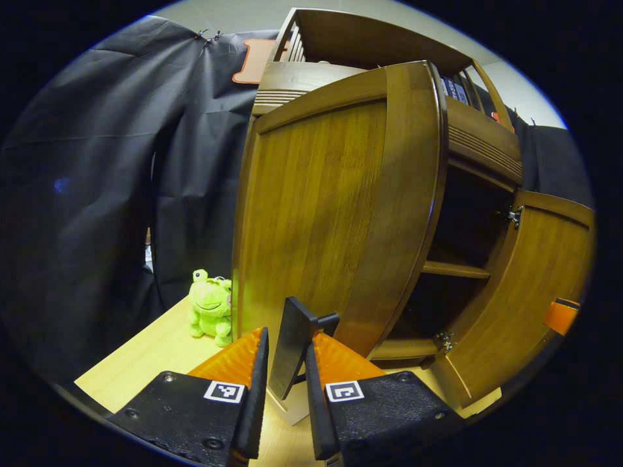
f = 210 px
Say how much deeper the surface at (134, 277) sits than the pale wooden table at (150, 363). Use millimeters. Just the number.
252
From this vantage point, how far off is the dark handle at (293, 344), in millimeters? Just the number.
117
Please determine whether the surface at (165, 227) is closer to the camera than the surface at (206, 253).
yes
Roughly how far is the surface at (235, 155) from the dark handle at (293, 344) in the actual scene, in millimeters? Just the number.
746
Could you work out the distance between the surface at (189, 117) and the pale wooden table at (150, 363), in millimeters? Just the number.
878
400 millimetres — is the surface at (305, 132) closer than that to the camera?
yes
